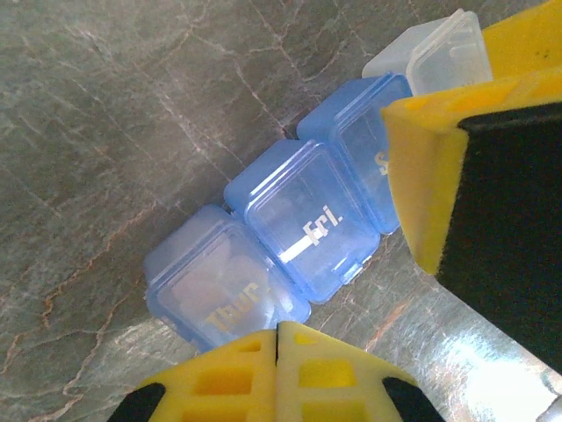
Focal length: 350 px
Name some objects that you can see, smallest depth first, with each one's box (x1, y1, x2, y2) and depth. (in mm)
1. blue plastic pill organizer: [144, 206, 311, 351], 81 mm
2. blue plastic pill organizer: [225, 140, 379, 303], 84 mm

